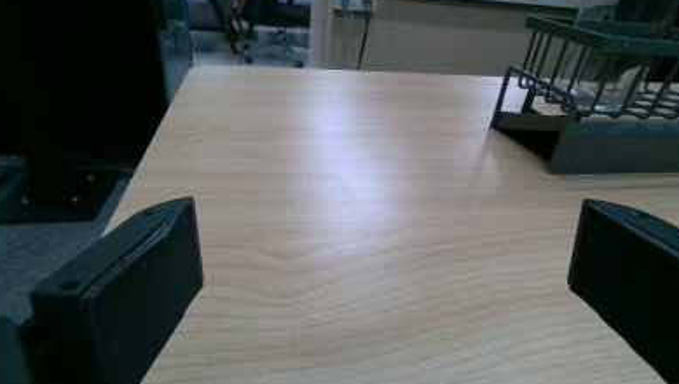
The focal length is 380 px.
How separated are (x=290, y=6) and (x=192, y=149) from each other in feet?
9.50

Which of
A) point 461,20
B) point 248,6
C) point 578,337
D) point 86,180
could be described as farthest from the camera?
point 248,6

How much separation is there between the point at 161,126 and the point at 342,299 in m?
0.22

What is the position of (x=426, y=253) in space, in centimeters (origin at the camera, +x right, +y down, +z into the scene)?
(4.7, 3.3, 20.3)

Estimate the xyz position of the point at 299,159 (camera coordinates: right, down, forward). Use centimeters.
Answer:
(-3.0, -2.4, 28.1)

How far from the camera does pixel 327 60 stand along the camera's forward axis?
1588 millimetres

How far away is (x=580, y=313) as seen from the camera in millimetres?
175

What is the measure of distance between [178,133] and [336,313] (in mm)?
210

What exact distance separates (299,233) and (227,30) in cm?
313.4

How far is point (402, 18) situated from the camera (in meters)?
1.53

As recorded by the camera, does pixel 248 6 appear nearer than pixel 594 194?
No

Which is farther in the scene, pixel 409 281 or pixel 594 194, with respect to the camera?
pixel 594 194

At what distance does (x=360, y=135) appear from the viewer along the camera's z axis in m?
0.33

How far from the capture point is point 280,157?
11.04 inches

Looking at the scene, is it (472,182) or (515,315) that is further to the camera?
(472,182)

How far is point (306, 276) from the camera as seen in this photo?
7.21 inches

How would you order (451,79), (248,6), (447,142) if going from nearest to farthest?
(447,142)
(451,79)
(248,6)

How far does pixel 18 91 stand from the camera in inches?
40.68

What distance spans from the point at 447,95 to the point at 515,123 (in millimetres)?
122

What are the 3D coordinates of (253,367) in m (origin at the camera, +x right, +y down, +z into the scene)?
(-0.032, 0.065, 0.143)

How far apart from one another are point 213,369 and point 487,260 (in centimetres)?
14.3

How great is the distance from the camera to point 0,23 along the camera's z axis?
0.95 metres

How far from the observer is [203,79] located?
41.9 cm
